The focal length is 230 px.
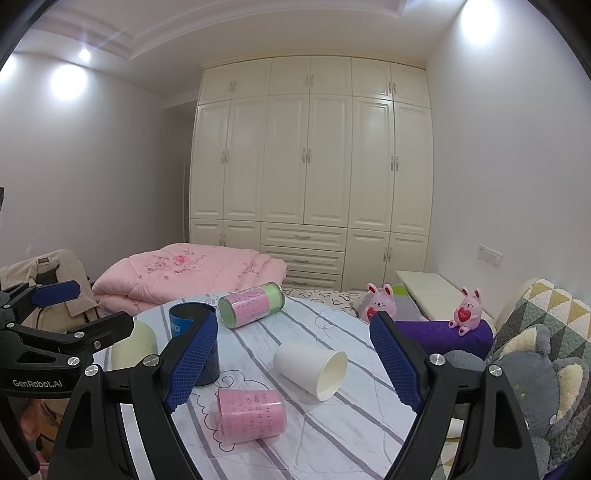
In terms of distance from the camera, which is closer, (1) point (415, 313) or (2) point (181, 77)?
(1) point (415, 313)

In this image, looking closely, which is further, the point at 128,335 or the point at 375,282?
the point at 375,282

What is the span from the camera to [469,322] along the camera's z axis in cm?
60.0

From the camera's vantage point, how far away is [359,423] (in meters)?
0.206

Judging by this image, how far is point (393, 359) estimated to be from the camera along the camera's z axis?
82 millimetres

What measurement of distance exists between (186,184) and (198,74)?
1.921m

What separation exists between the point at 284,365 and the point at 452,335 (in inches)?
25.87

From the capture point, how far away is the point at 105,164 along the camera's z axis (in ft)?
6.294

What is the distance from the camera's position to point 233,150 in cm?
208.4

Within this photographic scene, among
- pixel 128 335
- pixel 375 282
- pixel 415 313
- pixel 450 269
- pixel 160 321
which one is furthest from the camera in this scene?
pixel 375 282

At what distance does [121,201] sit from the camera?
2263mm

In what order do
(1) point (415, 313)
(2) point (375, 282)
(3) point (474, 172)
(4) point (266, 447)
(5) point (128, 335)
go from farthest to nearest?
(2) point (375, 282) > (3) point (474, 172) > (1) point (415, 313) > (4) point (266, 447) > (5) point (128, 335)

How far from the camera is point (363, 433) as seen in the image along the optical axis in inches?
7.46

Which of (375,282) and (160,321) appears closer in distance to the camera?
(160,321)

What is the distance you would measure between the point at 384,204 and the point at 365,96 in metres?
1.063

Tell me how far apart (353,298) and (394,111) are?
174.4 cm

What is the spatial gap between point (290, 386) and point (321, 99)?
2.233 m

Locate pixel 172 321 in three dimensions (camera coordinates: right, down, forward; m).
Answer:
(-0.155, 0.101, 0.249)

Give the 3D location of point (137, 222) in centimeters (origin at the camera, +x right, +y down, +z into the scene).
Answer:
(-212.2, -26.2, 257.9)

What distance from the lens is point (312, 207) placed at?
2059 mm

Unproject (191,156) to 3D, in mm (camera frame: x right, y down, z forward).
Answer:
(-1085, -895, 2159)

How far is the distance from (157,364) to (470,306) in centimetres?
87.7

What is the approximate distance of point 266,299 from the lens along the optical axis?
0.459m
